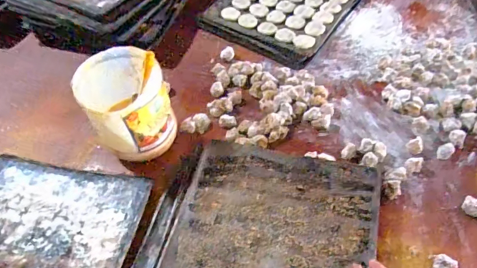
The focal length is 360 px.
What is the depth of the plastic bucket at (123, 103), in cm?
67.9
